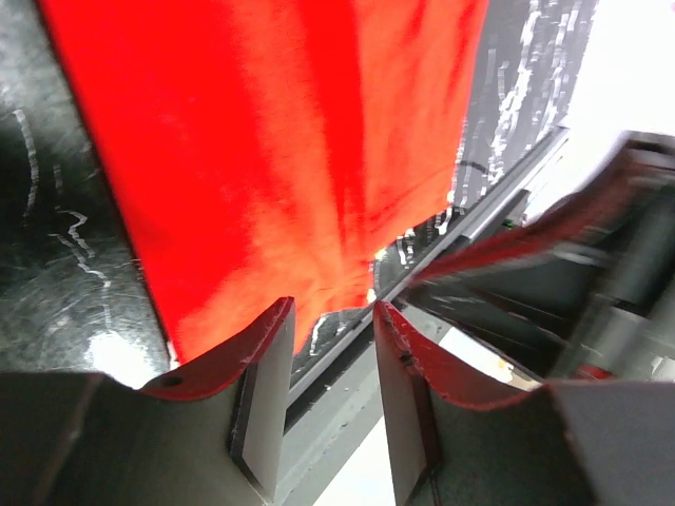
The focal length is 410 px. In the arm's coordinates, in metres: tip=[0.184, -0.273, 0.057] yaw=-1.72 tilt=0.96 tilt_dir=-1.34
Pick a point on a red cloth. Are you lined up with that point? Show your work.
Red cloth: pixel (275, 136)
Where the gripper would land, going straight down: (249, 267)
Gap right in the image ≈ 0.020 m
Gap up in the image ≈ 0.050 m
Image right, in the arm's axes = (cos(yaw), sin(yaw)) = (cos(-1.72), sin(-1.72)) = (-0.149, -0.989)
Image up, in the arm's axes = (-sin(yaw), cos(yaw)) = (0.989, -0.149)
Move = gap right · image right + gap up · image up = 0.020 · (-0.149, -0.989) + 0.050 · (0.989, -0.149) = (0.046, -0.027) m
New position = tip + move = (0.184, -0.273) + (0.046, -0.027) = (0.230, -0.300) m
Length of the move = √(0.046² + (-0.027)²) = 0.053 m
Lined up (within 0.02 m)? 0.053 ≥ 0.02, so no
